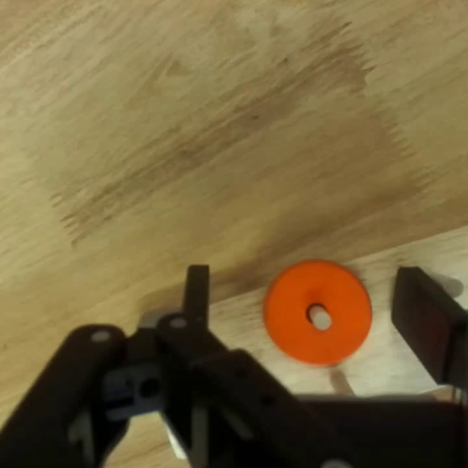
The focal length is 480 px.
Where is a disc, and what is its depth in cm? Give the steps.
Location: (346, 311)
Edge pixels: (279, 274), (355, 350)
Span in the image = √((355 - 279)² + (350 - 274)²) = 107 px
Real span ≈ 4.0 cm
Distance = focal length · real span / span in the image = 480 · 4.0 / 107 = 17.9 cm
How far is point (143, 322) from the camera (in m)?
0.191
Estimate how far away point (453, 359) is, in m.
0.130
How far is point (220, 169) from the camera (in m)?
0.188
